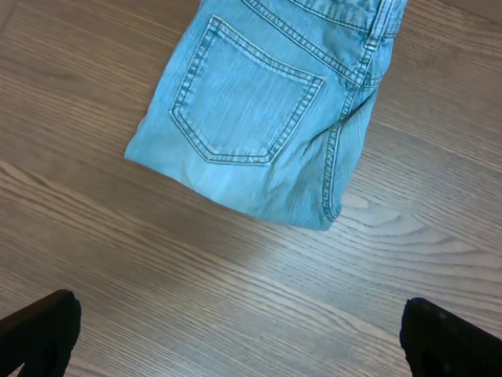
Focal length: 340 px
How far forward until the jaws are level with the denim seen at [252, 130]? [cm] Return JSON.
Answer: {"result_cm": 26.3}
